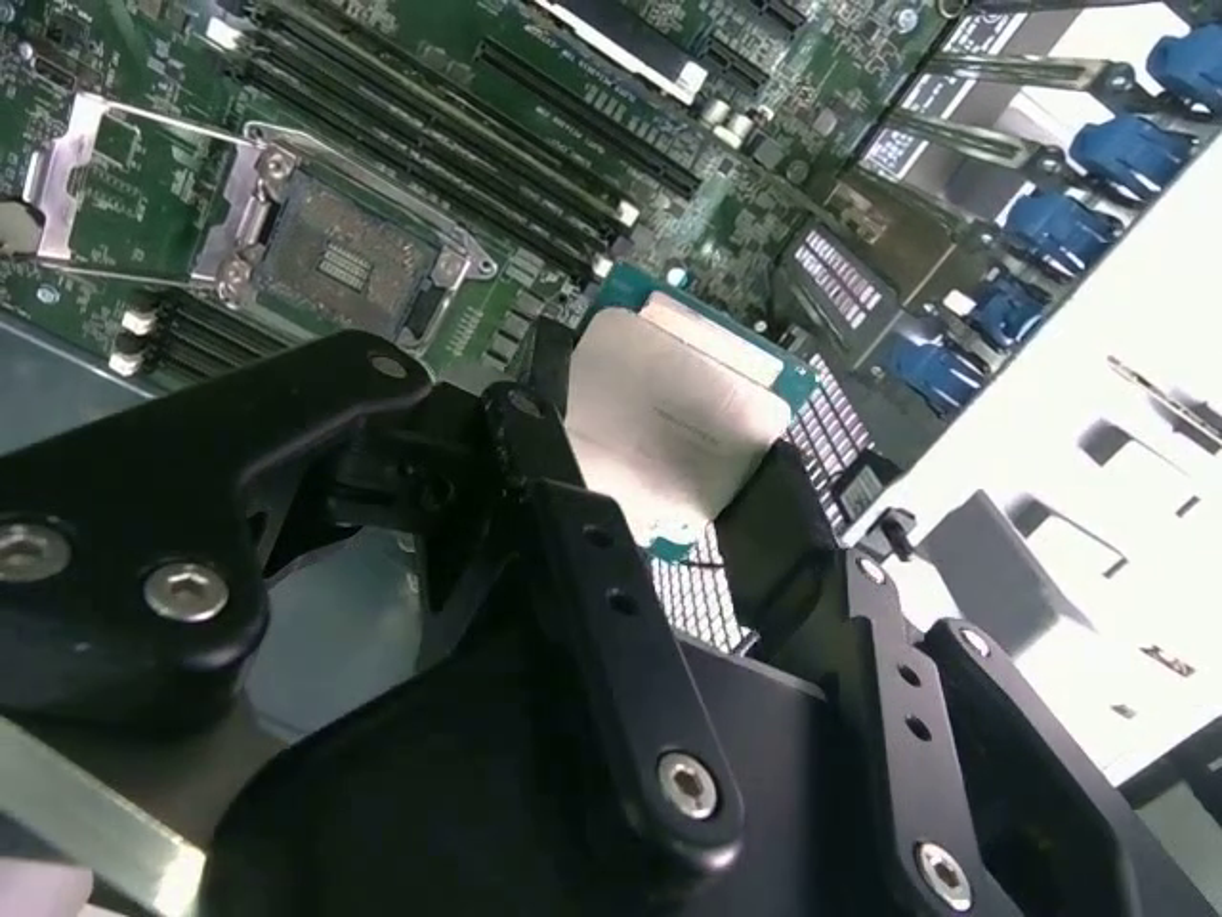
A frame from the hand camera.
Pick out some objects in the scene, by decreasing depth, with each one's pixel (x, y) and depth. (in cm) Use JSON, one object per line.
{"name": "metal CPU socket", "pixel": [327, 253], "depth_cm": 29.4}
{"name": "green motherboard", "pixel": [191, 190], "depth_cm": 28.5}
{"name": "black memory slot", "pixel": [409, 165], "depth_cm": 27.9}
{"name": "black memory slot", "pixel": [678, 180], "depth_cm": 27.4}
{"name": "black memory slot", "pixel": [409, 127], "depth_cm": 27.3}
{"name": "black memory slot", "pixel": [447, 125], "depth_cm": 27.3}
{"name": "black memory slot", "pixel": [472, 115], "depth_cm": 27.2}
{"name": "black memory slot", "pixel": [737, 69], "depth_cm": 25.7}
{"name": "blue plastic connector", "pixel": [946, 379], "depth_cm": 18.7}
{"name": "blue plastic connector", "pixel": [1009, 310], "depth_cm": 18.3}
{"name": "blue plastic connector", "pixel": [1054, 228], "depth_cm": 17.0}
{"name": "blue plastic connector", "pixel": [1133, 153], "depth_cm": 16.1}

